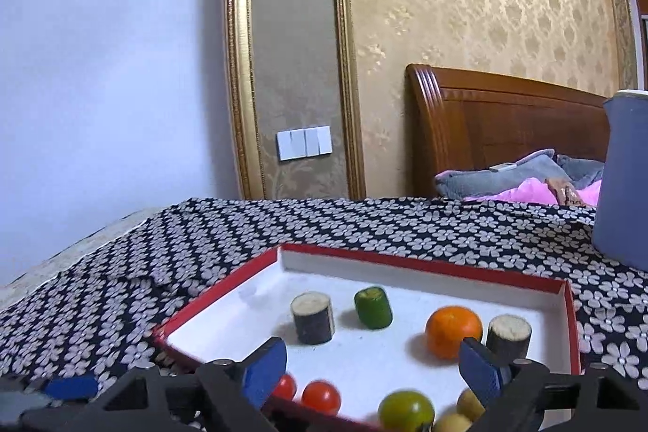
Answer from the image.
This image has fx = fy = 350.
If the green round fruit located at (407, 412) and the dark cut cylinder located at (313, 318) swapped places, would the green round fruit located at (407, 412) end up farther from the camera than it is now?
yes
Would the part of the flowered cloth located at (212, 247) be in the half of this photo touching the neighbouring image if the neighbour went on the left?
yes
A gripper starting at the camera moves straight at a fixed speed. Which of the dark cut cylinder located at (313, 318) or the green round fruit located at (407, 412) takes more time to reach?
the dark cut cylinder
